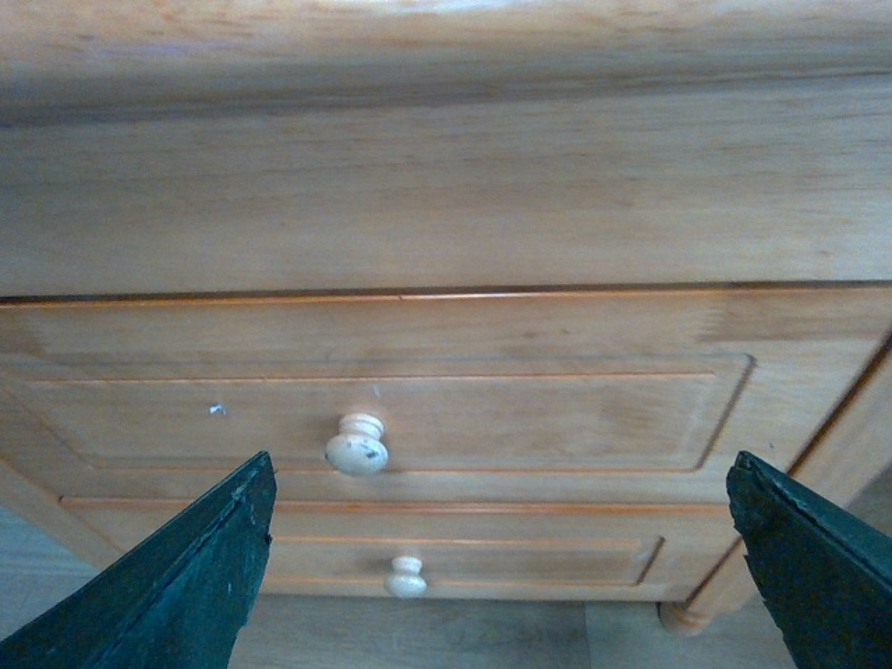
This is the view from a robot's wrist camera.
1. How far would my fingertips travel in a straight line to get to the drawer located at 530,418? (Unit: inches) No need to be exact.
5 inches
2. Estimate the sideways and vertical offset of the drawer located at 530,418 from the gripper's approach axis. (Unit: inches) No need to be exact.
1 inch right / 3 inches down
